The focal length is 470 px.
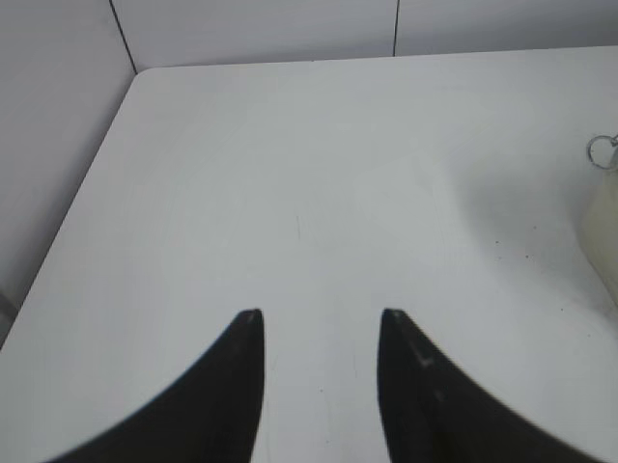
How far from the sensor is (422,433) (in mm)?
78

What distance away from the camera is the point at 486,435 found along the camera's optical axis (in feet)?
0.223

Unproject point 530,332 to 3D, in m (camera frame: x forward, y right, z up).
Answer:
(0.387, 0.179, -0.094)

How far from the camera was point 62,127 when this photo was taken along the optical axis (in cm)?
56.2

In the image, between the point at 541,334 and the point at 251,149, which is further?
the point at 251,149

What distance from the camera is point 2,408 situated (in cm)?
37.7

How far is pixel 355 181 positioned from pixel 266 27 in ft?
1.082

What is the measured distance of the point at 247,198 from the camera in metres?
0.517

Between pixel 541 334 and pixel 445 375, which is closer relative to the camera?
pixel 445 375

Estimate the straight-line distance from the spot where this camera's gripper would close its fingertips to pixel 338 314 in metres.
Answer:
0.295

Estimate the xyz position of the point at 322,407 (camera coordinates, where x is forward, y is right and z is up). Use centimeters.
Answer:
(35.8, 1.0, -14.4)

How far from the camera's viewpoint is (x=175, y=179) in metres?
0.546

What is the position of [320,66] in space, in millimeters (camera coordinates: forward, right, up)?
(691, 16, 217)

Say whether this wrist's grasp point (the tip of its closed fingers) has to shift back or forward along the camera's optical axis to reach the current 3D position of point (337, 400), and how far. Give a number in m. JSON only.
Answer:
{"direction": "forward", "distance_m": 0.241}

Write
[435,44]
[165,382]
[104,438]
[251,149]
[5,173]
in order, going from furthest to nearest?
1. [435,44]
2. [251,149]
3. [5,173]
4. [165,382]
5. [104,438]

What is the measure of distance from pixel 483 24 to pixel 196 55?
434mm

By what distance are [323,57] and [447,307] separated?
1.567ft

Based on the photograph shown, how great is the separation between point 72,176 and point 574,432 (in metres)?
0.566

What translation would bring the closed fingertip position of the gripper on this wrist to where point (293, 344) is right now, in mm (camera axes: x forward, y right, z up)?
(274, -15, -76)

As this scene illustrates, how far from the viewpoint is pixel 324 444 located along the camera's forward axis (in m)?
0.341

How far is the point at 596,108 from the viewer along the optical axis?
1.880 ft

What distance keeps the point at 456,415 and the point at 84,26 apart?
26.92 inches

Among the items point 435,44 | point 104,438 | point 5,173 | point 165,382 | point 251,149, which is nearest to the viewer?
point 104,438

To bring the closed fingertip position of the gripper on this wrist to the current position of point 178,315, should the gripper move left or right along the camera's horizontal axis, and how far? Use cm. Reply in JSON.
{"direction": "left", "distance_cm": 11.8}

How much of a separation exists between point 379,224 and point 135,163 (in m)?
0.303

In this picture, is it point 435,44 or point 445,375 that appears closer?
point 445,375

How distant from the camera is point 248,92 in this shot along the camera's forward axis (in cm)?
66.0
